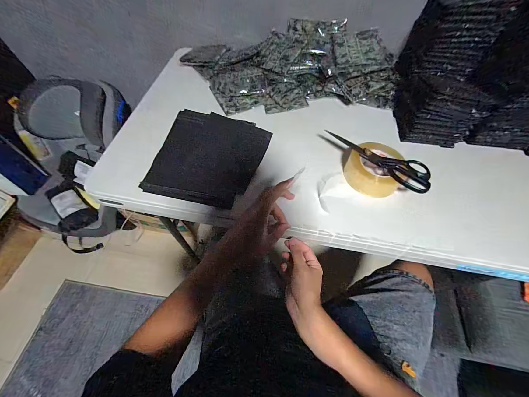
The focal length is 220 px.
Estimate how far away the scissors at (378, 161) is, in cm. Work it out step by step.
Opposite edges: (326, 132), (430, 176)
Physical span across the line of sight ≈ 24.7 cm
Span in the image = √((430 − 326)² + (176 − 132)²) = 113 px
Depth = focal length × physical span / span in the image = 220 × 24.7 / 113 = 48.1 cm
